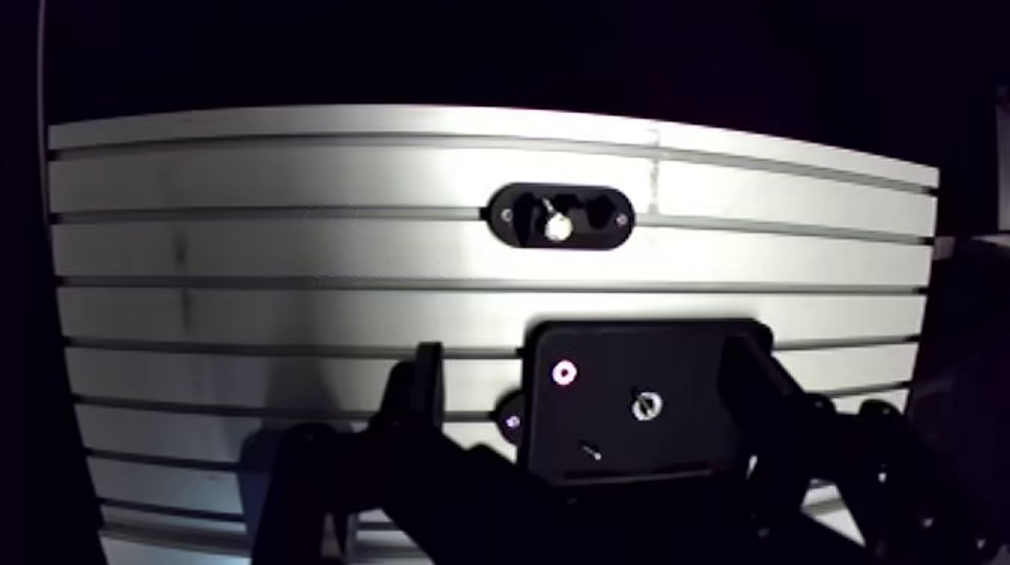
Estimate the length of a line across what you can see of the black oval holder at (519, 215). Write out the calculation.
Actual size ≈ 11.0 cm
Opposite edges: (480, 213), (634, 219)
Apparent size = √((634 - 480)² + (219 - 213)²) = 154 px
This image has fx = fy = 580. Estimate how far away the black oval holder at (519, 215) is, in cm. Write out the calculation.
Distance from the camera = focal length · actual size / apparent size = 580 · 11.0 / 154 = 41.4 cm
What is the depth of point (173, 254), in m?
0.379
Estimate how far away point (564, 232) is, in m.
0.354
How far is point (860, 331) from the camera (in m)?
0.456
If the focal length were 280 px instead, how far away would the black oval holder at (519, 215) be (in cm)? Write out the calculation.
Distance from the camera = focal length · actual size / apparent size = 280 · 11.0 / 154 = 20.0 cm
